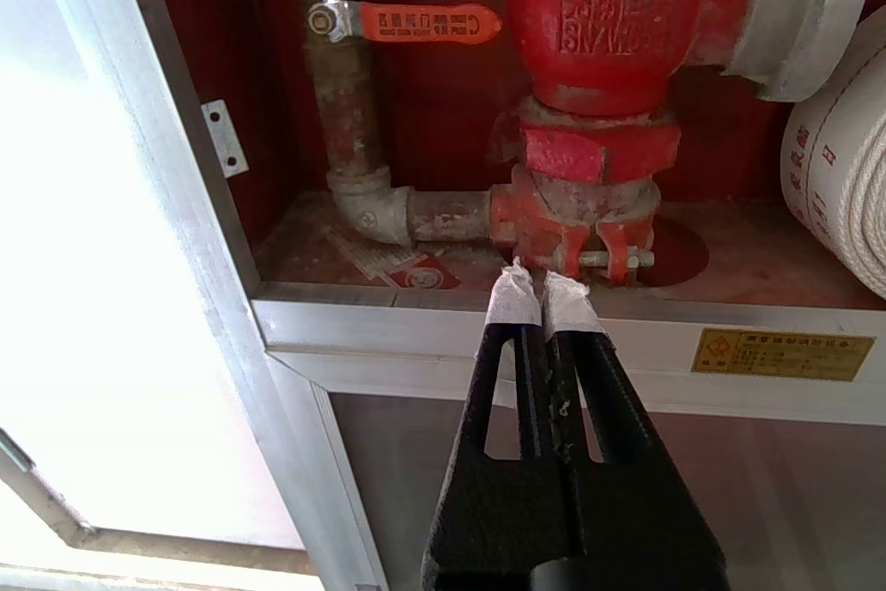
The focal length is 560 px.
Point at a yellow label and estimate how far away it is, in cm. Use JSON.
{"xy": [781, 354], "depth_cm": 32.1}
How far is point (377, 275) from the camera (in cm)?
37.6
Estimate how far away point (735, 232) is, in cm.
39.5
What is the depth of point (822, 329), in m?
0.310
